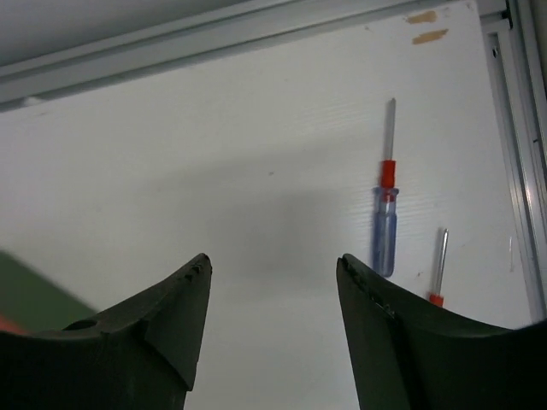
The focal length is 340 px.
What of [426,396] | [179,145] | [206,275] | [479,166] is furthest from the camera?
[179,145]

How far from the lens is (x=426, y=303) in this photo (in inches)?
3.52

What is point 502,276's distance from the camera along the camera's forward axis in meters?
0.31

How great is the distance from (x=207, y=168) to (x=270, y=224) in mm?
86

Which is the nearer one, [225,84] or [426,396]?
[426,396]

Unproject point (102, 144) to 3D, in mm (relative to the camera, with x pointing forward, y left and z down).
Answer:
(357, 188, -67)

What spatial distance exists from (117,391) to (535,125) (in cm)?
39.0

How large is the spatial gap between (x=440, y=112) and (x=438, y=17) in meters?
0.09

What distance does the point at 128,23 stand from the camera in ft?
1.15

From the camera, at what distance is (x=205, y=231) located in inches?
13.51

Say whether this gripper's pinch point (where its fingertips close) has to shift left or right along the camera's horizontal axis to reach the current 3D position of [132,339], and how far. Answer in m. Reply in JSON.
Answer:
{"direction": "left", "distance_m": 0.027}

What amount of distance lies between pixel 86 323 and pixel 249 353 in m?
0.29

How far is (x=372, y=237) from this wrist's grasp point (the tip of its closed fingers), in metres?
0.20

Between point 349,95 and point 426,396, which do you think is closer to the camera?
point 426,396

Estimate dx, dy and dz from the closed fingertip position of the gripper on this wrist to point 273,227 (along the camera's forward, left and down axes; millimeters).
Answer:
(186, 3, -3)

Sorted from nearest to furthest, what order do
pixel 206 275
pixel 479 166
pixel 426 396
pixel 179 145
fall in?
pixel 426 396 < pixel 206 275 < pixel 479 166 < pixel 179 145

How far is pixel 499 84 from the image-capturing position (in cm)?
31.9

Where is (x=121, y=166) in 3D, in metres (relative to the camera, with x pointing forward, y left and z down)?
(0.354, 0.165, -0.044)

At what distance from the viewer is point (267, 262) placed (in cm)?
33.6

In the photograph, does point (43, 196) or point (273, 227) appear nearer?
point (273, 227)

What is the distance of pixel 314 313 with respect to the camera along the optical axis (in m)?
0.33

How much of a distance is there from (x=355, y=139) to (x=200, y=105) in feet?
0.52

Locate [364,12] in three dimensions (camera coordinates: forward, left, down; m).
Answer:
(0.330, -0.086, -0.193)

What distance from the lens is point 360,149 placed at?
324mm

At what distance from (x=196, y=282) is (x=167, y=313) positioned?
3.0 cm

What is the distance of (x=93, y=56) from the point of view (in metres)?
0.37

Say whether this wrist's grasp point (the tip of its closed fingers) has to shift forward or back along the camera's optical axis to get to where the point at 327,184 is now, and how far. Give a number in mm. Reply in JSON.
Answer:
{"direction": "forward", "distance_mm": 179}
